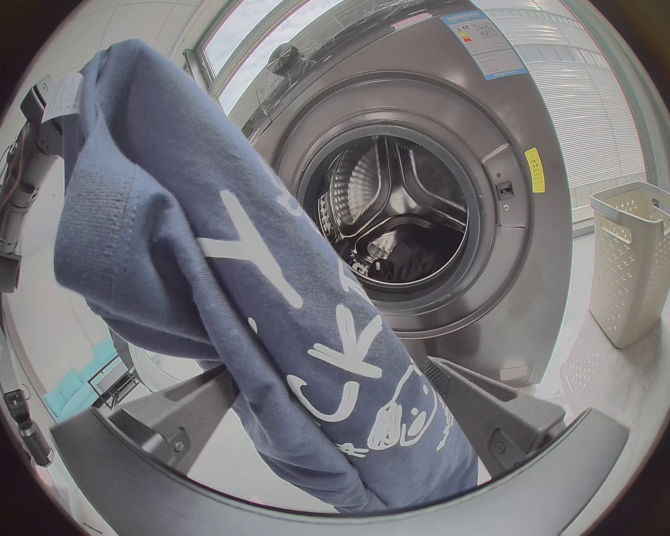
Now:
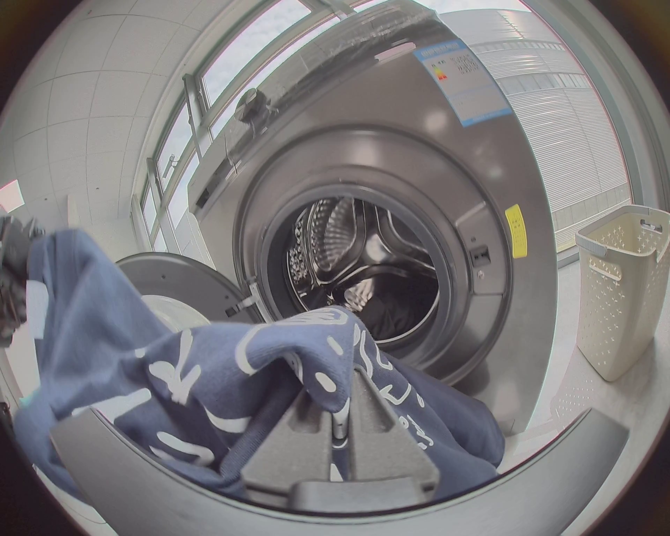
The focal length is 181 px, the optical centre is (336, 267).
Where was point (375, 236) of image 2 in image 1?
[399, 188]
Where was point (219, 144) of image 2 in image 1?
[251, 96]
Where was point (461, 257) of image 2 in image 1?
[488, 190]
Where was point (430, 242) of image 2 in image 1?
[460, 173]
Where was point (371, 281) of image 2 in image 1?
[395, 232]
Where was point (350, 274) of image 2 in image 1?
[374, 227]
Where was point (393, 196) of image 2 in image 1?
[425, 133]
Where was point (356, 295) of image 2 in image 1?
[380, 248]
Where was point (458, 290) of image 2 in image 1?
[486, 219]
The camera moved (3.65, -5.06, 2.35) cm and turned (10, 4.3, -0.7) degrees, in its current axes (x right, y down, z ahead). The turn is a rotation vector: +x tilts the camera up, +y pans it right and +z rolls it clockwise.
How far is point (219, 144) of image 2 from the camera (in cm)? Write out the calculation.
Same point in image 1: (251, 96)
Lens distortion: too large to triangulate
Depth ~ 26.4 cm
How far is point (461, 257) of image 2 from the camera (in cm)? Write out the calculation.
Same point in image 1: (488, 190)
Lens distortion: too large to triangulate
Depth ~ 18.2 cm
